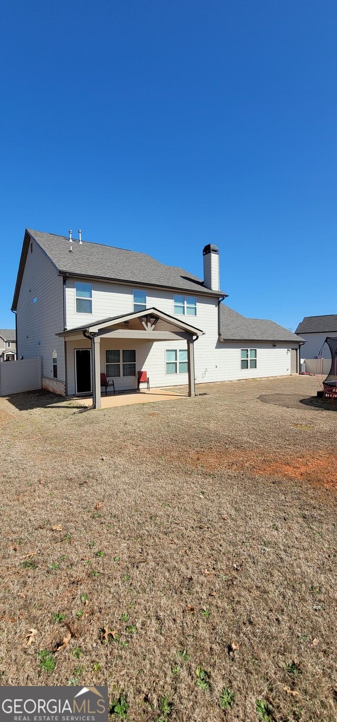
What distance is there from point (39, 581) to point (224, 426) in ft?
20.1

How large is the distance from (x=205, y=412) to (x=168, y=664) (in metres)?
8.23

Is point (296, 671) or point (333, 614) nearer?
point (296, 671)

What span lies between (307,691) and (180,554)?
144cm

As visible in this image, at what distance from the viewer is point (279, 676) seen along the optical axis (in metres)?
1.84

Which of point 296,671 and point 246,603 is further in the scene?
point 246,603

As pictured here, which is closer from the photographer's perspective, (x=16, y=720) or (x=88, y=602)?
(x=16, y=720)

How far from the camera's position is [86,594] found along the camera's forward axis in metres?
2.52

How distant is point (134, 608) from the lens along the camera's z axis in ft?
7.74

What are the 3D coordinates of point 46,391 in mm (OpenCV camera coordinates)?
(-6602, 1661, 15852)

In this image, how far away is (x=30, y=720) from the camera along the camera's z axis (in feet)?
5.87

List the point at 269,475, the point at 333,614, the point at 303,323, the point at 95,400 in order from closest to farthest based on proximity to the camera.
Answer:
the point at 333,614 < the point at 269,475 < the point at 95,400 < the point at 303,323

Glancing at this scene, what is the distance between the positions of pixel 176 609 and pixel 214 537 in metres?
1.05

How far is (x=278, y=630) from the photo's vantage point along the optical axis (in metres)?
2.15

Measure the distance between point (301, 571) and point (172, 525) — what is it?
1441 mm

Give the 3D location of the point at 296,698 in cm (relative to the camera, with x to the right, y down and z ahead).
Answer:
(75, 198, 173)

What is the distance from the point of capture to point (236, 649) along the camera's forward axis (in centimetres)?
201

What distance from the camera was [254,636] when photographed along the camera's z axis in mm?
2109

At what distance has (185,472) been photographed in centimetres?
514

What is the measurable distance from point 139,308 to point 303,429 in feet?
32.6

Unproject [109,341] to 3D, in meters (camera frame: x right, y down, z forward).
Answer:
(-2.84, -0.95, 14.20)

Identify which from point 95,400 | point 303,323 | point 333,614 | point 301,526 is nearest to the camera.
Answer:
point 333,614

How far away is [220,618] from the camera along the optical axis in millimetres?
2256
